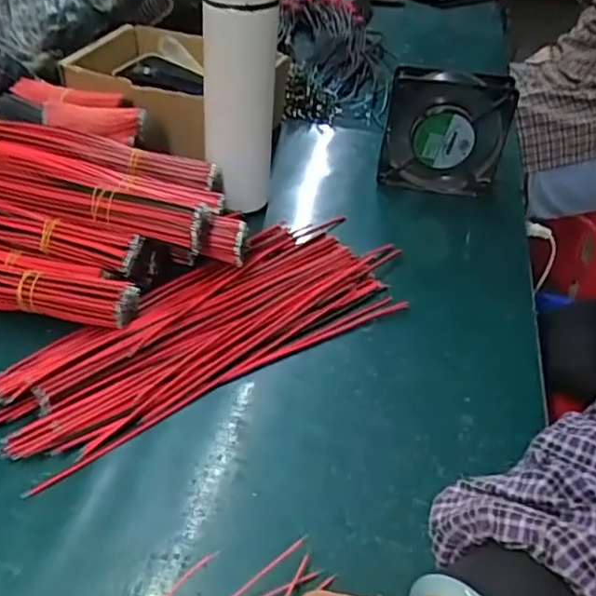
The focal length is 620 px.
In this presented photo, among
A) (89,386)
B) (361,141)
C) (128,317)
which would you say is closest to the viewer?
(89,386)

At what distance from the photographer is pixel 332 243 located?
555mm

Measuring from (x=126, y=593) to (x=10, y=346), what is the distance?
0.22 m

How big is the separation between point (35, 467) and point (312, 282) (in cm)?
25.6

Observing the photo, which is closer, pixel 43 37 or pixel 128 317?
pixel 128 317

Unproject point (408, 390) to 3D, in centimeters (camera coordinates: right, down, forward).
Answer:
(7.8, 6.6, 44.4)

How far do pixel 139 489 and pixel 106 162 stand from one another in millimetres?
328

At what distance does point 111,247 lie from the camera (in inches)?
18.89

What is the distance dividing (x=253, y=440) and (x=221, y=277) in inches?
6.20

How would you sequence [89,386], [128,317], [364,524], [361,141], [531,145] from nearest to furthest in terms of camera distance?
[364,524] < [89,386] < [128,317] < [361,141] < [531,145]

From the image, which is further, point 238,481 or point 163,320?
point 163,320

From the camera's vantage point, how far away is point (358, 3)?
1286 mm

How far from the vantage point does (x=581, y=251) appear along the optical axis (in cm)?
164.6

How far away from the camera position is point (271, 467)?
37.9 cm

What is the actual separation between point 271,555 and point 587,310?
0.57 meters

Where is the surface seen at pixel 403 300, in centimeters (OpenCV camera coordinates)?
(8.7, 0.2, 51.6)

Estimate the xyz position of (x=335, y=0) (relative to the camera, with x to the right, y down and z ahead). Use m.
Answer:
(0.077, -0.617, 1.277)

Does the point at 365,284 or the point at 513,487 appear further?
the point at 365,284

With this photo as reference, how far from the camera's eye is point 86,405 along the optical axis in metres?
0.39

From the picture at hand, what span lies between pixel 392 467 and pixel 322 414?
58 millimetres

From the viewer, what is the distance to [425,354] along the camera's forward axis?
0.47 meters

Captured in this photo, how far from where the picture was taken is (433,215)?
676 millimetres

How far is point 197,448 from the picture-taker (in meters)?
0.39
